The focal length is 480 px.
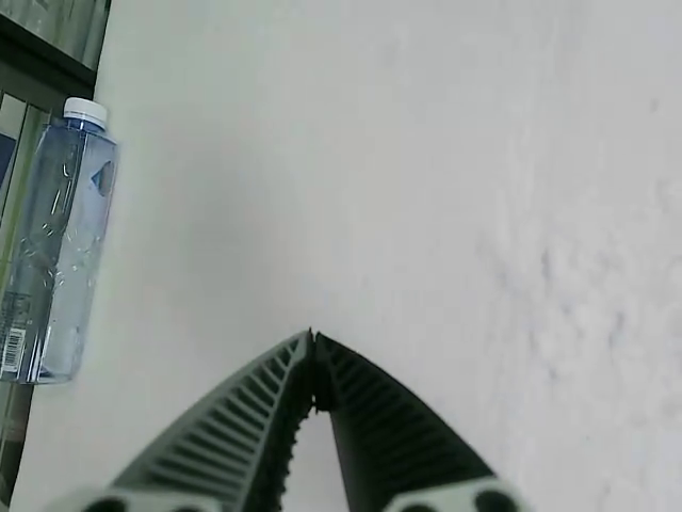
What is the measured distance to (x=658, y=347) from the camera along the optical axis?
0.273 meters

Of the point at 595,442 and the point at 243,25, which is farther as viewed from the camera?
the point at 243,25

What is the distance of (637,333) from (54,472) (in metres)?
0.450

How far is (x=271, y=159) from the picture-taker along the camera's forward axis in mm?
378

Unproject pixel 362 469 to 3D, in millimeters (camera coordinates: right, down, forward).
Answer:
(4, 39, 88)

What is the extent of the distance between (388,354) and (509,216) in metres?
0.121

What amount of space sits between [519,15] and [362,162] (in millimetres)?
144

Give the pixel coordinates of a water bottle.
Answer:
(58,234)

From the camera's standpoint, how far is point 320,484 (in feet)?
1.073

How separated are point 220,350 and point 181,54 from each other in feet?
0.853

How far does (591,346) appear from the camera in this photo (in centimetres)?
28.5

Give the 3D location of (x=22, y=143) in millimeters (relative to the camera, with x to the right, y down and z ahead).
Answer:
(-298, -105, 450)

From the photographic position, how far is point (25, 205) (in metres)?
0.385

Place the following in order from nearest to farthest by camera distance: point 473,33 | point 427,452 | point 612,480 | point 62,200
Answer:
point 427,452 < point 612,480 < point 473,33 < point 62,200

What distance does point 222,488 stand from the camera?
8.2 centimetres

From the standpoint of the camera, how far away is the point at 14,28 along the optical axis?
38.3 centimetres

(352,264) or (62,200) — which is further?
(62,200)

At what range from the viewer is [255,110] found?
0.390 m
